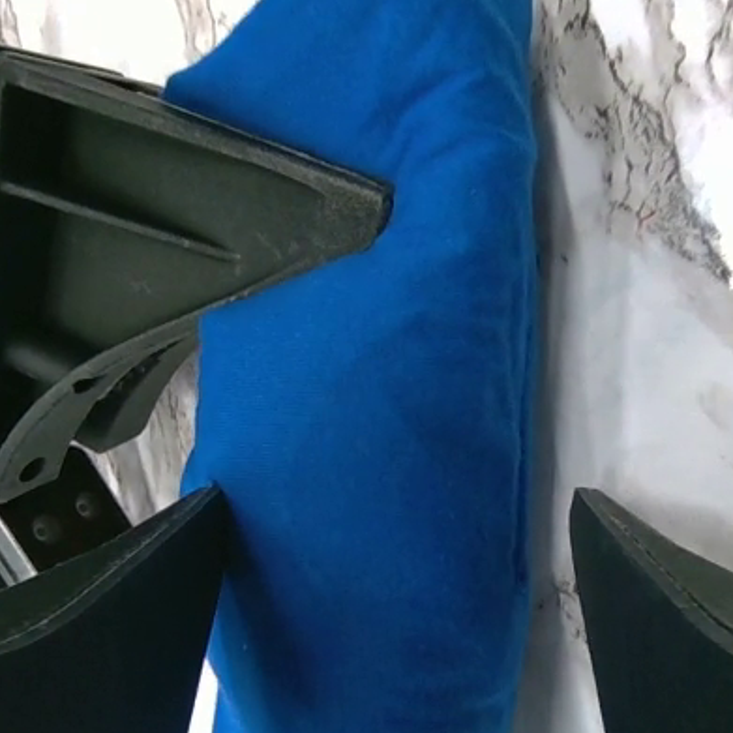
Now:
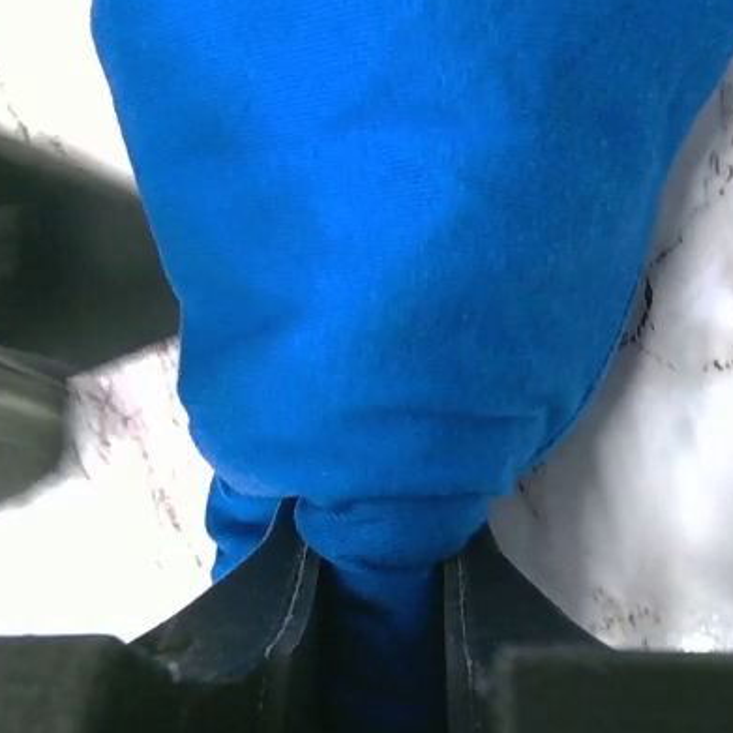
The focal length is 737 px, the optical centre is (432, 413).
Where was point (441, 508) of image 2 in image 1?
moved
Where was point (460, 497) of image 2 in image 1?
moved
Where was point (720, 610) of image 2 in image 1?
hidden
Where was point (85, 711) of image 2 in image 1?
on the gripper
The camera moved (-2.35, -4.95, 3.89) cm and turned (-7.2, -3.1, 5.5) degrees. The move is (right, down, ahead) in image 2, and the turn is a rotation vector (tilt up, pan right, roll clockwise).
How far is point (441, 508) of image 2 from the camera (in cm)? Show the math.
In image 1: it moved, so can't triangulate
Depth: about 9.7 cm
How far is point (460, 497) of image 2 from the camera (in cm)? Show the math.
In image 1: it moved, so can't triangulate
Depth: about 9.8 cm
